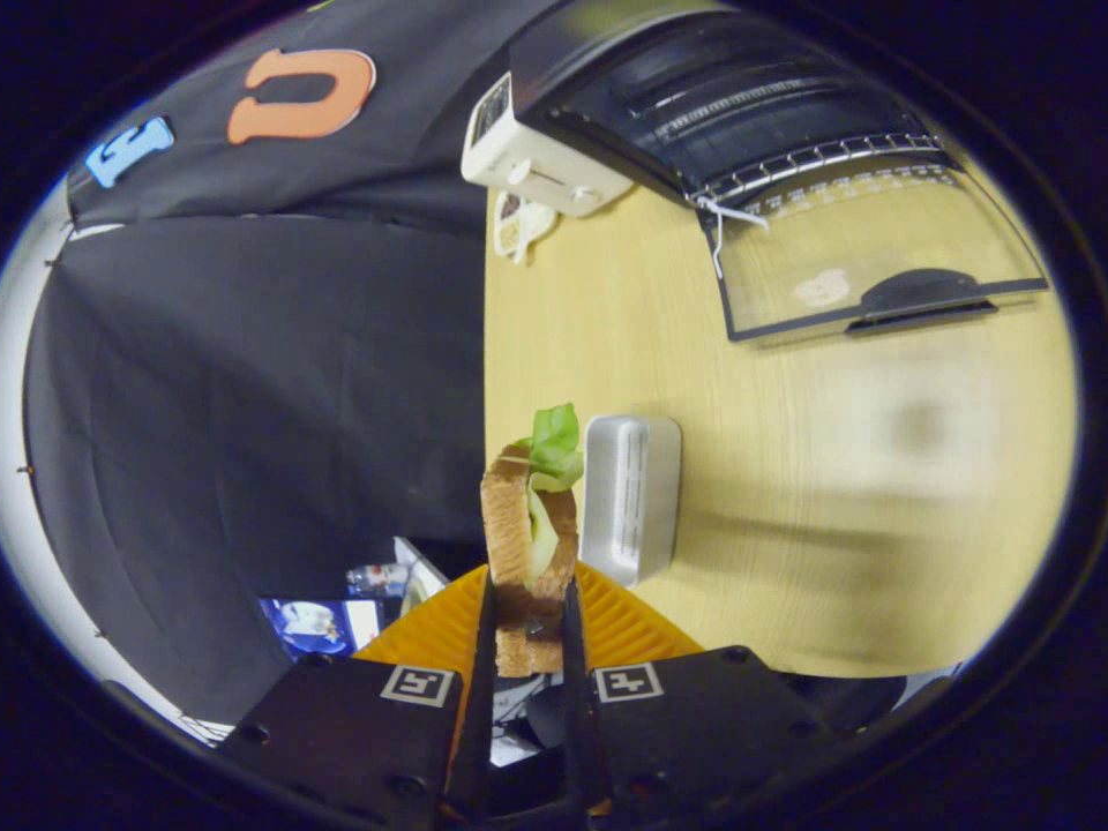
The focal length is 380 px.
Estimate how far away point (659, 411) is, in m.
0.318
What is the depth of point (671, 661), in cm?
6.5
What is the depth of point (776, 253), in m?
0.203
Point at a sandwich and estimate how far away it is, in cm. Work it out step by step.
Position in the image: (537, 555)
Edges: (486, 540), (577, 540)
Size in pixels = 577 − 486 = 91 px
Physical size ≈ 3.1 cm
Distance from the camera = focal length × physical size ÷ size in pixels = 380 × 3.1 ÷ 91 = 12.9 cm
